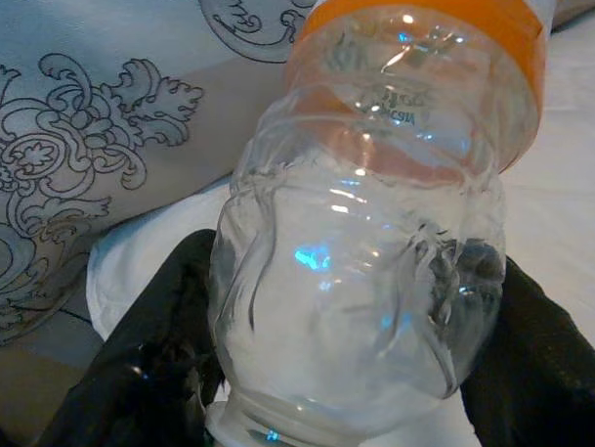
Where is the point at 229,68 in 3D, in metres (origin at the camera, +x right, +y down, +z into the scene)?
(-0.053, -0.119, 0.302)

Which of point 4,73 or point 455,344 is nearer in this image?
point 455,344

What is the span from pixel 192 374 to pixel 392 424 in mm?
35

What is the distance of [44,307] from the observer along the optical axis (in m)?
0.351

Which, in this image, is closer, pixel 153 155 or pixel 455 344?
pixel 455 344

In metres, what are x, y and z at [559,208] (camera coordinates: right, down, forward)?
(0.196, -0.011, 0.291)

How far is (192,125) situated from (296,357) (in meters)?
0.277

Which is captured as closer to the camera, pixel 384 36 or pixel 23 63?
pixel 384 36

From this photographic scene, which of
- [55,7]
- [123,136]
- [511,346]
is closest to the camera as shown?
[511,346]

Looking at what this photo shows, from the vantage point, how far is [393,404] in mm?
67

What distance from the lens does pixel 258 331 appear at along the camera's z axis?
0.067 metres

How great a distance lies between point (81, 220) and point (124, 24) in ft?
0.481

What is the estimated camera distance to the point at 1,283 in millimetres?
301

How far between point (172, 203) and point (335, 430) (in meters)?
0.308

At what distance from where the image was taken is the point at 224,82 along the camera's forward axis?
0.305 meters

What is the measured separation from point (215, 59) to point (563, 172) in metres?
0.290

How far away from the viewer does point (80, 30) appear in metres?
0.253

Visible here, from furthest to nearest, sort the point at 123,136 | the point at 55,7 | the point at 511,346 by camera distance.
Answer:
1. the point at 123,136
2. the point at 55,7
3. the point at 511,346

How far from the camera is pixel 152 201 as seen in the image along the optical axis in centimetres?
32.6

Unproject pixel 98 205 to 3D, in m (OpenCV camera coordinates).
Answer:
(-0.153, -0.014, 0.304)

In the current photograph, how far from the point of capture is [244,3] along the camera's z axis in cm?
29.1

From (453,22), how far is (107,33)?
0.257 m

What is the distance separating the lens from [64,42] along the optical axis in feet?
0.826
